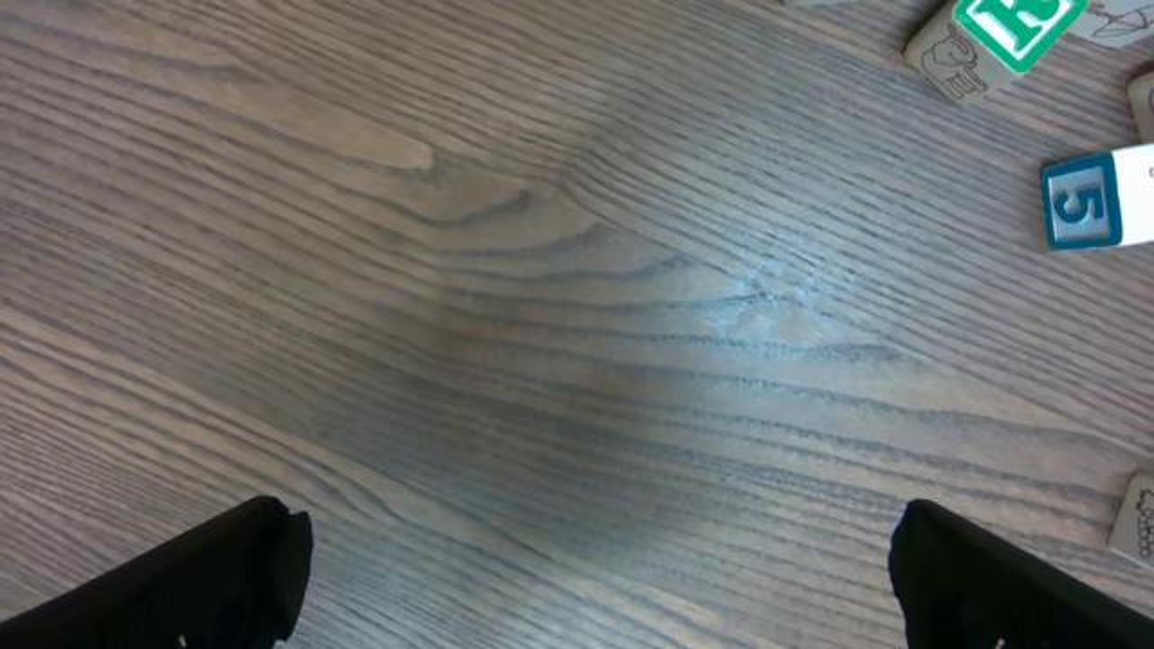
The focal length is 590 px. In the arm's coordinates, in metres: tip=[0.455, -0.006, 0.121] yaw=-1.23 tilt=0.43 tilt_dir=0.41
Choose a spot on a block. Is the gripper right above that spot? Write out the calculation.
Block: pixel (1100, 186)
Where the gripper would land: (587, 407)
Offset right in the image ≈ 0.162 m
Offset up in the image ≈ 0.076 m
Image right, in the arm's axes = (cos(yaw), sin(yaw)) = (cos(-1.23), sin(-1.23)) = (0.334, -0.942)
Image up, in the arm's axes = (-sin(yaw), cos(yaw)) = (0.942, 0.334)
Move = offset right × image right + offset up × image up = 0.162 × (0.334, -0.942) + 0.076 × (0.942, 0.334) = (0.126, -0.127) m
Target = tip + move = (0.455, -0.006) + (0.126, -0.127) = (0.581, -0.133) m
Length of the move = √(0.126² + (-0.127)²) = 0.179 m
Lined up (within 0.02 m)? 0.179 ≥ 0.02, so no
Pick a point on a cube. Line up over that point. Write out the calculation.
Cube: pixel (1127, 529)
Where the gripper would land: (587, 407)
Offset right in the image ≈ 0.194 m
Offset up in the image ≈ -0.040 m
Image right, in the arm's axes = (cos(yaw), sin(yaw)) = (cos(-1.23), sin(-1.23)) = (0.334, -0.942)
Image up, in the arm's axes = (-sin(yaw), cos(yaw)) = (0.942, 0.334)
Move = offset right × image right + offset up × image up = 0.194 × (0.334, -0.942) + (-0.040) × (0.942, 0.334) = (0.027, -0.196) m
Target = tip + move = (0.455, -0.006) + (0.027, -0.196) = (0.482, -0.202) m
Length of the move = √(0.027² + (-0.196)²) = 0.198 m
Lined up already (within 0.02 m)? 0.198 ≥ 0.02, so no
